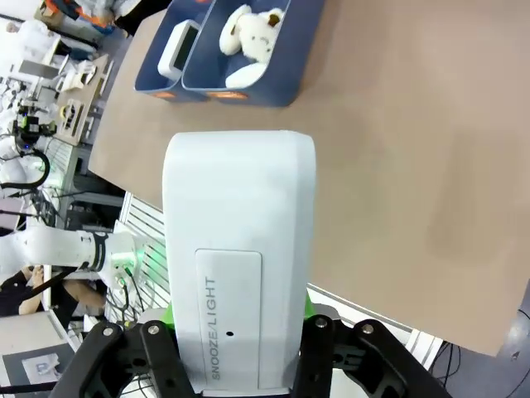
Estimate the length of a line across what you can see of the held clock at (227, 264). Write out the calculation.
Actual size ≈ 4.3 cm
Edges: (168, 264), (307, 264)
Apparent size = 307 − 168 = 139 px
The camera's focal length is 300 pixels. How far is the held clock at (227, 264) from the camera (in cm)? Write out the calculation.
Depth = focal length × actual size ÷ apparent size = 300 × 4.3 ÷ 139 = 9.3 cm
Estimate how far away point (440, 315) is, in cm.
30.4
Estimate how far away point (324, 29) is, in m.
0.455
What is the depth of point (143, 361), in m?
0.091
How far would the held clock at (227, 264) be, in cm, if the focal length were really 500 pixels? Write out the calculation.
Depth = focal length × actual size ÷ apparent size = 500 × 4.3 ÷ 139 = 15.5 cm
